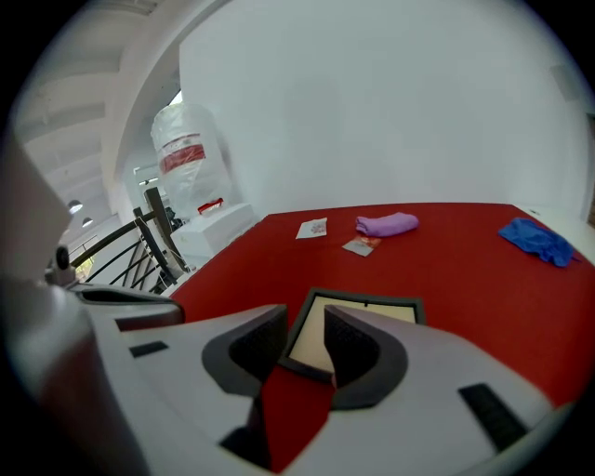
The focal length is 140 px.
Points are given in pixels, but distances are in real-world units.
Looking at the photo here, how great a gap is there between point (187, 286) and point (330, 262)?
0.346m

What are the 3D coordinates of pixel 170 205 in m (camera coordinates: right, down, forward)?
(-0.506, -0.121, 0.425)

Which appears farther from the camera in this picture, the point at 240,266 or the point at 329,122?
the point at 329,122

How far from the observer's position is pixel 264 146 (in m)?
0.516

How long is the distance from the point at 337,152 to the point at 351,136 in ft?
0.258

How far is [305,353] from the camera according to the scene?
0.122 meters

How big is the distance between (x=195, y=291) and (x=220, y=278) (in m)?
0.066

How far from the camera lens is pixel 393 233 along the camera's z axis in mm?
288

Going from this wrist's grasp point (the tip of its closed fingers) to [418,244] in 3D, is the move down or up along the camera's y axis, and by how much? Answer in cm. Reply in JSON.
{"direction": "up", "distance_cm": 3.6}

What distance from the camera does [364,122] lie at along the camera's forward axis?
371 mm

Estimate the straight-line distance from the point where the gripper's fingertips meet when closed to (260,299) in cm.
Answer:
13.9

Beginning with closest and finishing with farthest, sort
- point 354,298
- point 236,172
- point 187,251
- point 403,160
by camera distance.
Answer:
point 354,298, point 403,160, point 187,251, point 236,172

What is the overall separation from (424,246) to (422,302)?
14.4 centimetres

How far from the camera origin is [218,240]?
453 millimetres

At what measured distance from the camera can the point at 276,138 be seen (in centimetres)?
48.6

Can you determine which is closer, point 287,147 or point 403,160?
point 403,160

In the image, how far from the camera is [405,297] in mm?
161

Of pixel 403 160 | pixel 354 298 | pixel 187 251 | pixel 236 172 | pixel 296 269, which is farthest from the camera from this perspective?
pixel 236 172

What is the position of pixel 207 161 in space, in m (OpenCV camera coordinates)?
(-0.342, -0.278, 0.425)

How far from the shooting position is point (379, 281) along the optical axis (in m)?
0.199

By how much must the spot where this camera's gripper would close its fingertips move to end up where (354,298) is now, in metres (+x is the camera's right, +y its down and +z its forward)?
(0.077, 0.028, 0.061)

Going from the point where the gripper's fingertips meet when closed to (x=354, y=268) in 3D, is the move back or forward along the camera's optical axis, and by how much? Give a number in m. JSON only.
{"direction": "forward", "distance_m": 0.133}

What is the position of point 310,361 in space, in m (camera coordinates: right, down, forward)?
(0.009, 0.125, 0.114)

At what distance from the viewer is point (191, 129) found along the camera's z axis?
13.85 inches

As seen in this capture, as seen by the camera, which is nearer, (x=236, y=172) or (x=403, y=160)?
(x=403, y=160)

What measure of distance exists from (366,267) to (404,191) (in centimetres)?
39.5

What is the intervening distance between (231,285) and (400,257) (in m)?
0.336
